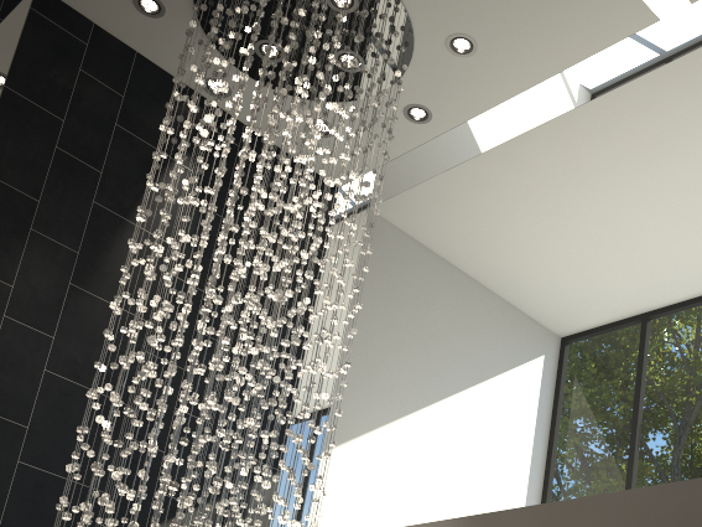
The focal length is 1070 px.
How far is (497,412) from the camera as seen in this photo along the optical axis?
8635mm

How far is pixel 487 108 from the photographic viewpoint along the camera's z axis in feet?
23.3

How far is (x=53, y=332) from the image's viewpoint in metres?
6.36

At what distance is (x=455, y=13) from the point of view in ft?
21.3

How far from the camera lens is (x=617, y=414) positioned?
8.55m

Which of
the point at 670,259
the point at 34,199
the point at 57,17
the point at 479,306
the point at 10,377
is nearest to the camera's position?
the point at 10,377

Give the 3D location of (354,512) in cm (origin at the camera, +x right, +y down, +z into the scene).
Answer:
(1, 172, 737)

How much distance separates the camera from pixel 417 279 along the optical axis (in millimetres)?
8460

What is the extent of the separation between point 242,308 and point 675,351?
3.50 metres

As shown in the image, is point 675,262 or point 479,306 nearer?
point 675,262

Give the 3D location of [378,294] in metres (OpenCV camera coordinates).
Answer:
(0.21, 0.24, 8.13)

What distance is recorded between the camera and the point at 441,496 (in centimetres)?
796

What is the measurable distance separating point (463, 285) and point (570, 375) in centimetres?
130

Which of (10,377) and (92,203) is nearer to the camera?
(10,377)

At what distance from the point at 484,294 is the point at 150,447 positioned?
460cm

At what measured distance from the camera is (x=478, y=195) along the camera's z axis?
791cm

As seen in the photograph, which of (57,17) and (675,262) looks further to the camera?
(675,262)

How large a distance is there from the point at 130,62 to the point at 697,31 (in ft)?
11.4

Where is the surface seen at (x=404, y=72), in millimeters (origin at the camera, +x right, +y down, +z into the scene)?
(344, -1133, 6982)

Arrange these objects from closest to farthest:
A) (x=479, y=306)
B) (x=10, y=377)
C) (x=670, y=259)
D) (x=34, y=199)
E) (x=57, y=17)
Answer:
(x=10, y=377), (x=34, y=199), (x=57, y=17), (x=670, y=259), (x=479, y=306)

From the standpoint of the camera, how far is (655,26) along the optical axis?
6.24 metres

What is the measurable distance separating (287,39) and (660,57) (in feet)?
7.28

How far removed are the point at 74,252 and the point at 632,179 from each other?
3636 millimetres
